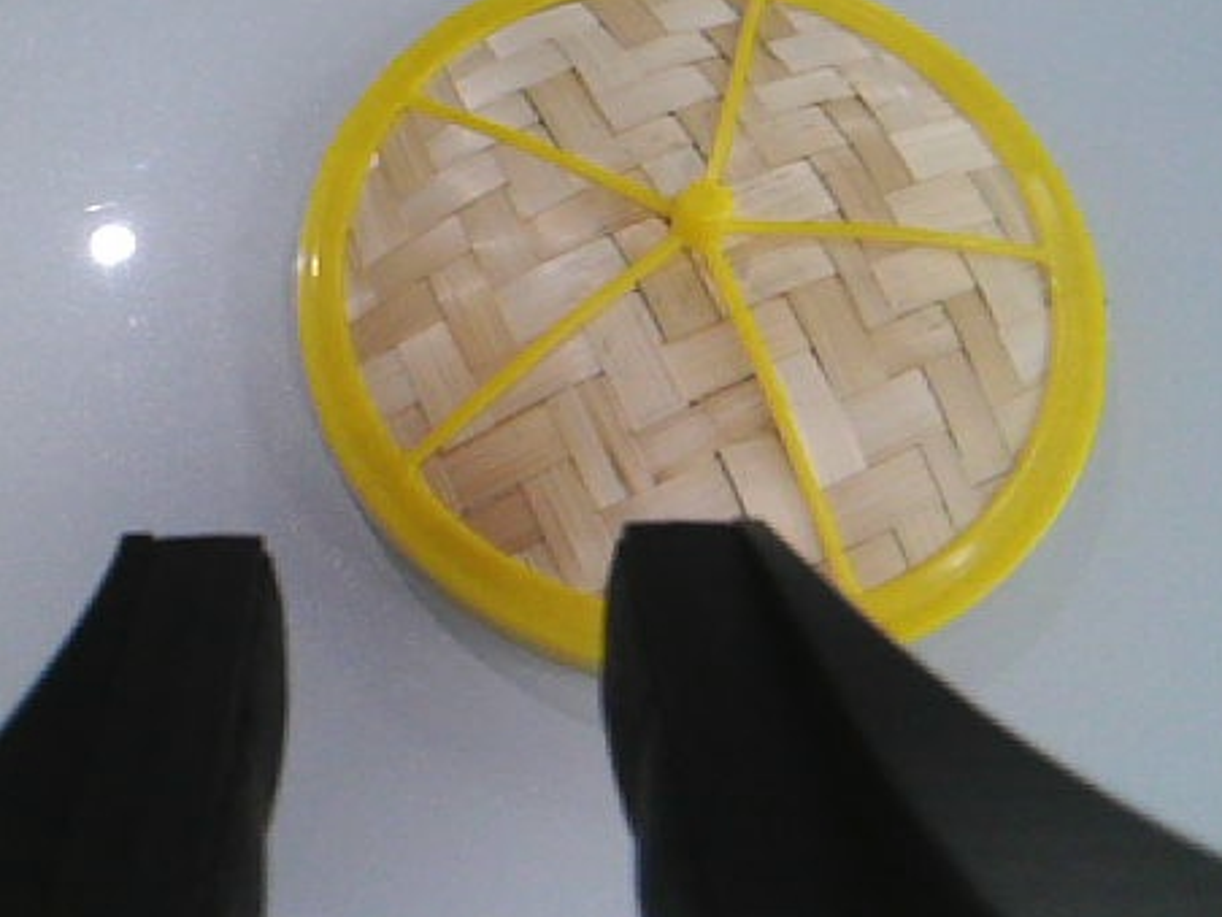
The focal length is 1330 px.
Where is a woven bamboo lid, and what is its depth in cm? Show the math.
Location: (679, 236)
Edge pixels: (303, 334), (1096, 273)
Apparent span = sqrt((1096 - 303)**2 + (334 - 273)**2) = 795 px
Actual span ~ 21.9 cm
Distance from the camera = focal length * actual span / apparent span = 1330 * 21.9 / 795 = 36.6 cm
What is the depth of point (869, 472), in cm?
33.5
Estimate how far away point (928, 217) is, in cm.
36.5
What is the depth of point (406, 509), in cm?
34.4
